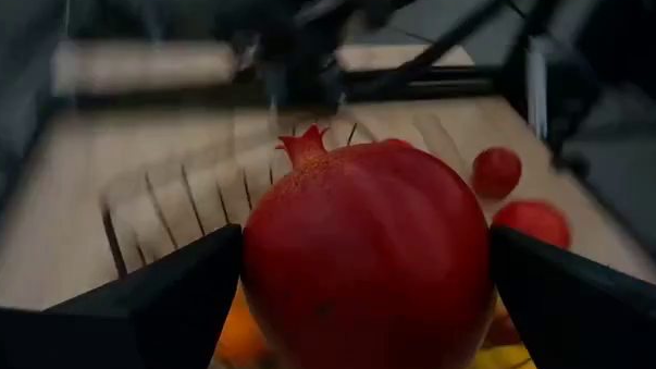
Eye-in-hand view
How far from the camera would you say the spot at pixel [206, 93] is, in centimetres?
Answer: 55.9 cm
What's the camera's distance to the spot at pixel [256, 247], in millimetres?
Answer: 95 mm
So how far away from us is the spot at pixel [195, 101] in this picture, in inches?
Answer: 21.4 in
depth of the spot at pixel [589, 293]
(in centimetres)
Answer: 6.8 cm
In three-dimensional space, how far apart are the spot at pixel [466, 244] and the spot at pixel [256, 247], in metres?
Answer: 0.054 m
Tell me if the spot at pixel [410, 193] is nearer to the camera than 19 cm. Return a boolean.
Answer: True
